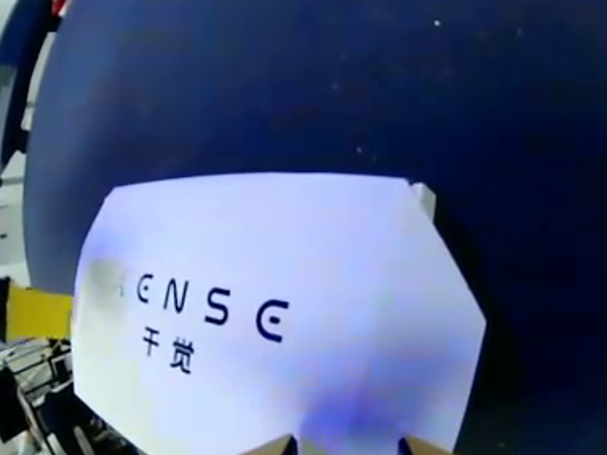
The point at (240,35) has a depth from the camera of 202 mm.
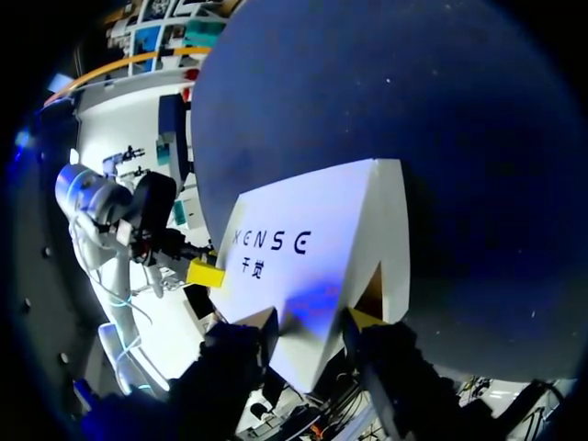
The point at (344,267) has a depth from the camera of 94 mm.
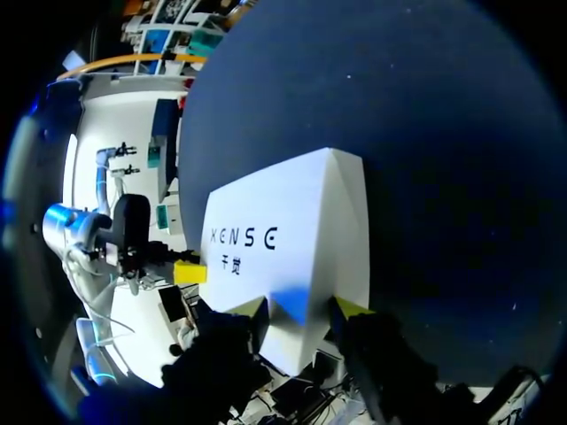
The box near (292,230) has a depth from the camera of 106 mm.
